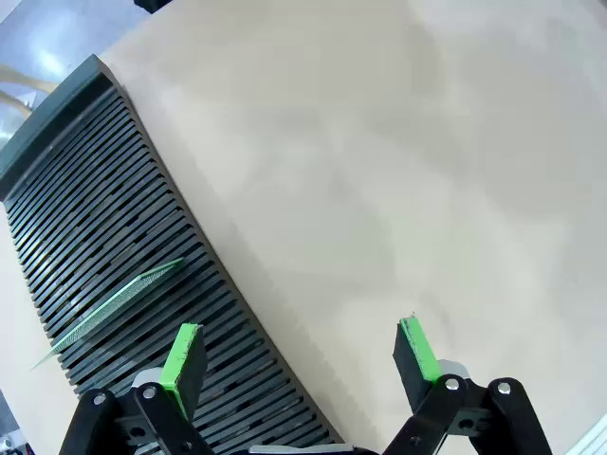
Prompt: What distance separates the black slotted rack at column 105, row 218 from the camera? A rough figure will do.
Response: The black slotted rack at column 105, row 218 sits about 25 cm away.

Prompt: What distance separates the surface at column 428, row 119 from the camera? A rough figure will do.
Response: Its depth is about 25 cm.

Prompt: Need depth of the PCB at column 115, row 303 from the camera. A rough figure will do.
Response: I'd say 23 cm.

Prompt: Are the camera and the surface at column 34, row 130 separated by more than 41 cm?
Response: nope

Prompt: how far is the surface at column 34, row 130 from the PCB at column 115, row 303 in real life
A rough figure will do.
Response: Roughly 19 cm in a straight line.

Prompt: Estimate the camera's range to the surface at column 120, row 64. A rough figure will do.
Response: Somewhere near 29 cm.

